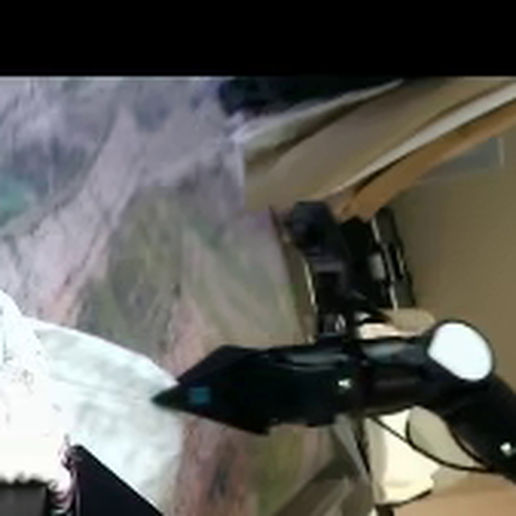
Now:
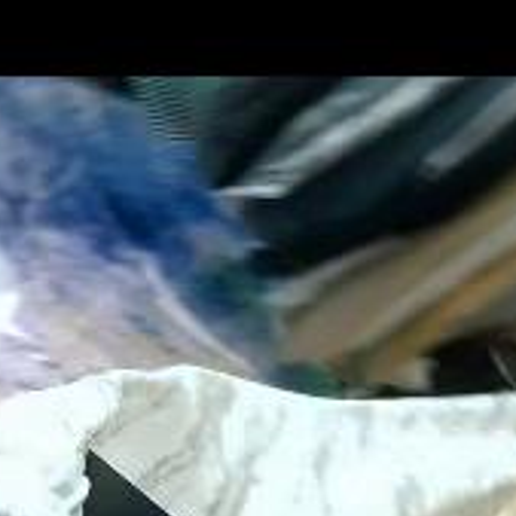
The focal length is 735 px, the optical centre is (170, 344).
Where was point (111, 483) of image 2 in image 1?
on the gripper
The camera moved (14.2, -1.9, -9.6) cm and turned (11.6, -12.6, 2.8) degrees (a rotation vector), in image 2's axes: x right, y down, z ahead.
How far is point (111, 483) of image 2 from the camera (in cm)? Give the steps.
Same point in image 1: it moves with the camera, so can't triangulate
Depth by eye: about 13.6 cm
